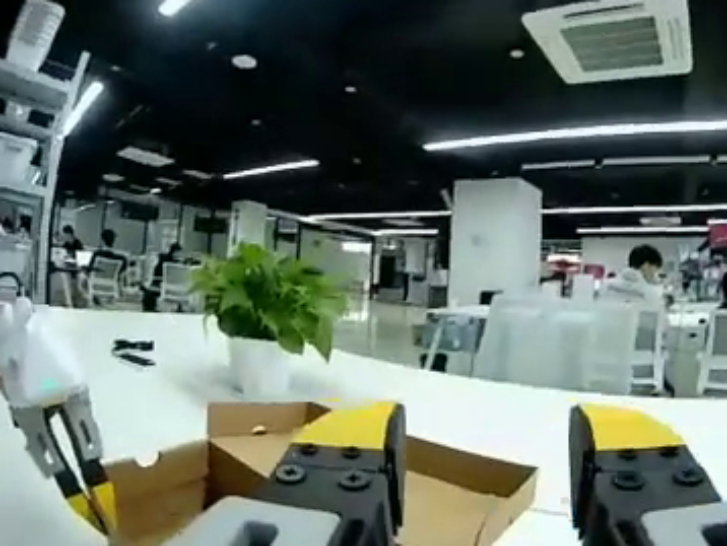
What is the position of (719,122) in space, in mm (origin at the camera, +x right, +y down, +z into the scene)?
(2996, -1236, 2542)

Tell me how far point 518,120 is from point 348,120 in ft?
5.498

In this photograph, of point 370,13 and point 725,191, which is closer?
point 370,13

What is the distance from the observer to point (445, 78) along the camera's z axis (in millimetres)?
3015

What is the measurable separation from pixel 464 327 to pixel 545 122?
7.262 ft

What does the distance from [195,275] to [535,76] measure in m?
2.828

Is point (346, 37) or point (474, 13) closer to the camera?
point (474, 13)

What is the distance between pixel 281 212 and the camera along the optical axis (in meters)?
5.480

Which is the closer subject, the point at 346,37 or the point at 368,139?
the point at 346,37

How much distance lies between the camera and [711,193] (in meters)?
3.884

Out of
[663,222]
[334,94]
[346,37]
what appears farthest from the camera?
[663,222]

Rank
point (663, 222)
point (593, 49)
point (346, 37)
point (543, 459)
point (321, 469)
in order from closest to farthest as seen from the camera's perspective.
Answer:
1. point (321, 469)
2. point (543, 459)
3. point (593, 49)
4. point (346, 37)
5. point (663, 222)

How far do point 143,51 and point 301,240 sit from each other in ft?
9.622

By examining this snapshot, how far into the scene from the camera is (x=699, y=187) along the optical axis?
3889 millimetres

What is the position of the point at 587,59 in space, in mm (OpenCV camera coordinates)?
(1371, -1344, 2177)

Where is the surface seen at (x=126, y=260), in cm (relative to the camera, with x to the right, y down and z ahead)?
(-319.3, -4.3, 508.2)

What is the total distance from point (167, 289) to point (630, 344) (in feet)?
17.049

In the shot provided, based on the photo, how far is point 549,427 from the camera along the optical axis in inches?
29.08

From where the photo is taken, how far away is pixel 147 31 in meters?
2.736

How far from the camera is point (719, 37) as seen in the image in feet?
5.357

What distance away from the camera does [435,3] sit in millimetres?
2178

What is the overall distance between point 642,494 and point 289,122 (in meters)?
4.585

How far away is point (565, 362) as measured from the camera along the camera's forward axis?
1.059m
